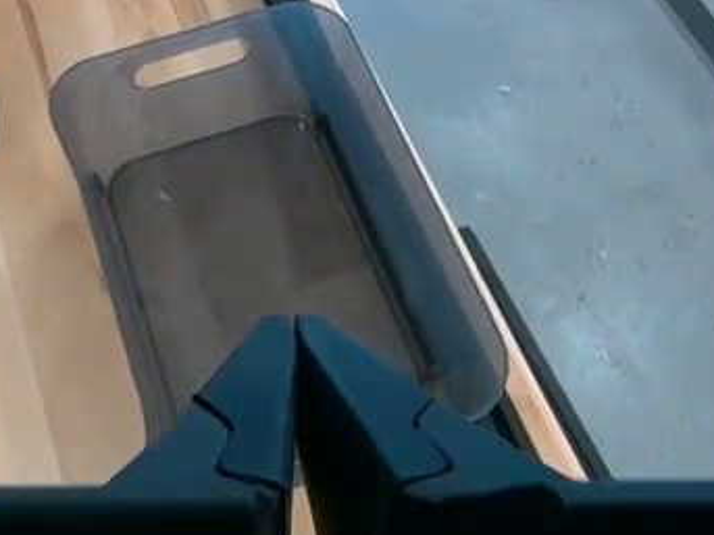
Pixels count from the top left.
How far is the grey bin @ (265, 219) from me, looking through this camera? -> approximately 35.5 centimeters
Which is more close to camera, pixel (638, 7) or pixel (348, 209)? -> pixel (348, 209)
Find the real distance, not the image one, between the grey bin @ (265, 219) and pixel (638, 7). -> approximately 148.4 centimeters
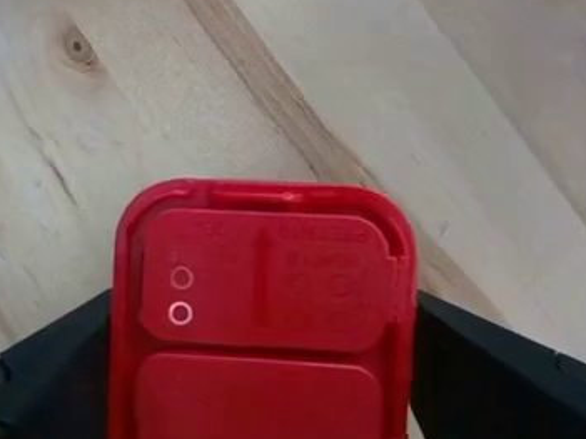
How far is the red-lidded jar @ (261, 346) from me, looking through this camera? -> approximately 8.5 centimeters
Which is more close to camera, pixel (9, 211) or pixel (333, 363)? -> pixel (333, 363)
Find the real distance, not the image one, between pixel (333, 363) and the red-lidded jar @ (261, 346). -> approximately 1.1 centimeters
